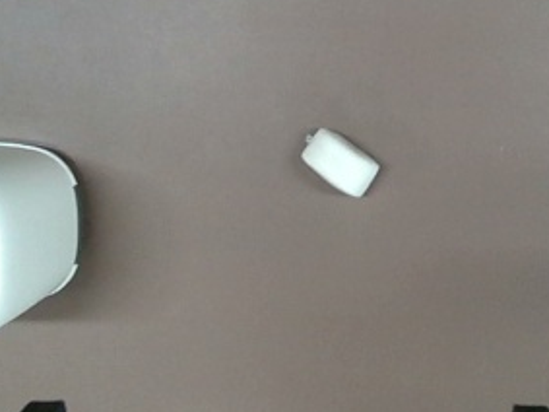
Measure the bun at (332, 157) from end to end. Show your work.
Real size ≈ 7.1 cm
Endpoints: (305, 138), (371, 185)
Apparent size = √((371 - 305)² + (185 - 138)²) = 81 px
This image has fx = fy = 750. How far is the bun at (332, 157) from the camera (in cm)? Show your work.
Distance from the camera = focal length × real size / apparent size = 750 × 7.1 / 81 = 65.7 cm
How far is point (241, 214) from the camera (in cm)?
67.6
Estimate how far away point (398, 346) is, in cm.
68.7
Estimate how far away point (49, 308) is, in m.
0.688
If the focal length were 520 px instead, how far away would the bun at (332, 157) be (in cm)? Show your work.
Distance from the camera = focal length × real size / apparent size = 520 × 7.1 / 81 = 45.6 cm
